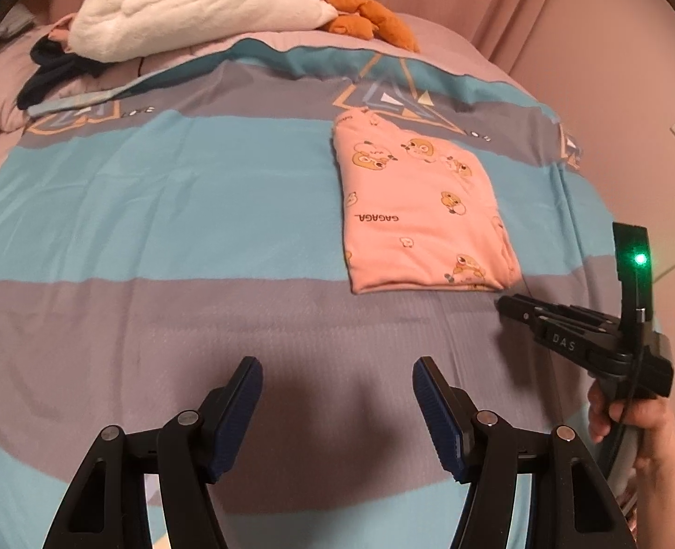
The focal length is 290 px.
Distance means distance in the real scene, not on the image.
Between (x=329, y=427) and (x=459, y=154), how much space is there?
341 mm

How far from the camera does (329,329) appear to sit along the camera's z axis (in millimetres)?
196

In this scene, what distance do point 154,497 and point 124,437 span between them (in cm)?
11.0

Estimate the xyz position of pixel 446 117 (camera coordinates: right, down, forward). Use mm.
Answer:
(199, -291, 446)

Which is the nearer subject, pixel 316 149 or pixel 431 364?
pixel 431 364

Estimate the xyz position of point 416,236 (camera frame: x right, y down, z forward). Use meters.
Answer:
(0.067, -0.033, 0.237)

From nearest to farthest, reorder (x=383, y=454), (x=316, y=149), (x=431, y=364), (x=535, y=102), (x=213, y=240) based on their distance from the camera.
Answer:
(x=431, y=364) → (x=383, y=454) → (x=213, y=240) → (x=316, y=149) → (x=535, y=102)

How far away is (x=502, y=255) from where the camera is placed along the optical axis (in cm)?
24.7

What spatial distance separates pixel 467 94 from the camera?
0.44 metres

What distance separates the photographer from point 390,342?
19.9 cm

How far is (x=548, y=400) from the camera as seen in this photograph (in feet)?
0.64

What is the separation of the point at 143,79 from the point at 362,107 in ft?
1.23

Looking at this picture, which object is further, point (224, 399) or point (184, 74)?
point (184, 74)

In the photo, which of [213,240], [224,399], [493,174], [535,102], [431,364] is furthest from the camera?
[535,102]

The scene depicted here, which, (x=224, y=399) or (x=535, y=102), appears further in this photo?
(x=535, y=102)

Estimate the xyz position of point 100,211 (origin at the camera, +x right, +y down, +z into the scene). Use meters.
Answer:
(-0.232, -0.065, 0.205)

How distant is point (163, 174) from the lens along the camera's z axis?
24.5cm

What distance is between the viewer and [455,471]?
0.06 m

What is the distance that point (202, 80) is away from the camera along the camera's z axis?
1.158ft

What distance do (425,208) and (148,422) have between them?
0.897 feet

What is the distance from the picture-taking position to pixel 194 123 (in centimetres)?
29.7

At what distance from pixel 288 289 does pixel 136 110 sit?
1.284 feet

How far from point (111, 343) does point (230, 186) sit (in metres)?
0.17
